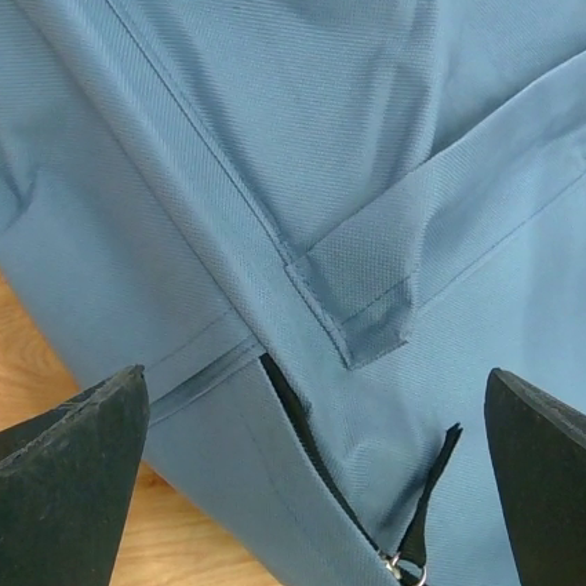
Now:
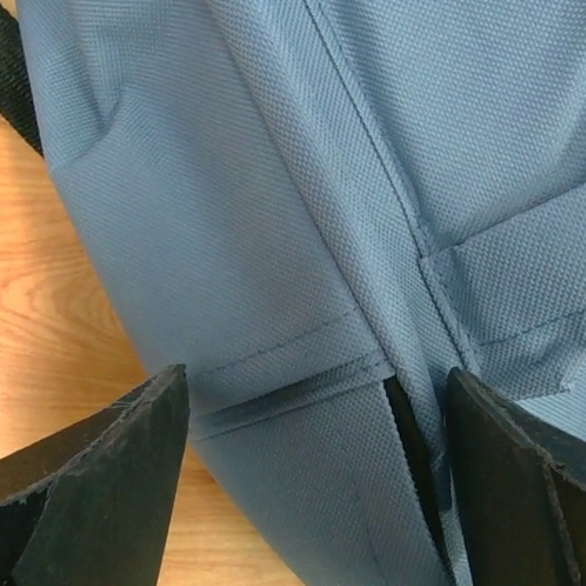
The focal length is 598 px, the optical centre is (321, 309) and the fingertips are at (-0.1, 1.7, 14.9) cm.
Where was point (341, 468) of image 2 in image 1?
[243, 430]
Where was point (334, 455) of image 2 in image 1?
[236, 422]
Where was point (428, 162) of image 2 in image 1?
[277, 193]
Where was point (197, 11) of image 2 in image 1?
[87, 108]
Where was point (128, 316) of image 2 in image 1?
[60, 349]
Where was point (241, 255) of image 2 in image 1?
[142, 284]
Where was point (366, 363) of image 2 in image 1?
[245, 347]
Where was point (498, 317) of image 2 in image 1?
[348, 298]
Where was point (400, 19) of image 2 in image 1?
[241, 96]
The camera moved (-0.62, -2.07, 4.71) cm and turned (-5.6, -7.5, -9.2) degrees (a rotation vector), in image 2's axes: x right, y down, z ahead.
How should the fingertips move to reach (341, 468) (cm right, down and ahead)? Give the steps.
Same point in image 1: (243, 430)
Lens distortion: small
With the camera's turn undone = (243, 430) rotated by (5.6, 7.5, 9.2) degrees = (309, 362)
Parallax in y = 362 − 468 = -106 px
Pixels from centre = 362 − 309 = 53 px
Depth = (focal length × move down − pixels from centre × move ahead) ÷ parallax = (598 × (-2.07) − 53 × 4.71) ÷ (-106) = (-1237.86 − 249.63) ÷ (-106) = -1487.49 ÷ (-106) = 14.0 cm
Right of the camera = (x − centre x) × depth ÷ focal length = (341 − 321) × 14.0 ÷ 598 = 0.5 cm
Down from the camera = (y − centre y) × depth ÷ focal length = (468 − 309) × 14.0 ÷ 598 = 3.7 cm
Offset = (right, down, depth) − fingertips = (0.5, 3.7, 14.0) − (-0.1, 1.7, 14.9) = (0.6, 2.0, -0.9) cm
Between the fingers? yes
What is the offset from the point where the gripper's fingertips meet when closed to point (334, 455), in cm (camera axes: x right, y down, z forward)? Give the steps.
Same point in image 1: (236, 422)
Lens distortion: small
With the camera's turn undone = (236, 422) rotated by (5.6, 7.5, 9.2) degrees = (303, 353)
Parallax in y = 353 − 455 = -102 px
Pixels from centre = 353 − 309 = 44 px
Depth = (focal length × move down − pixels from centre × move ahead) ÷ parallax = (598 × (-2.07) − 44 × 4.71) ÷ (-102) = (-1237.86 − 207.24) ÷ (-102) = -1445.1 ÷ (-102) = 14.2 cm
Right of the camera = (x − centre x) × depth ÷ focal length = (334 − 321) × 14.2 ÷ 598 = 0.3 cm
Down from the camera = (y − centre y) × depth ÷ focal length = (455 − 309) × 14.2 ÷ 598 = 3.5 cm
Offset = (right, down, depth) − fingertips = (0.3, 3.5, 14.2) − (-0.1, 1.7, 14.9) = (0.4, 1.8, -0.7) cm
Between the fingers? yes
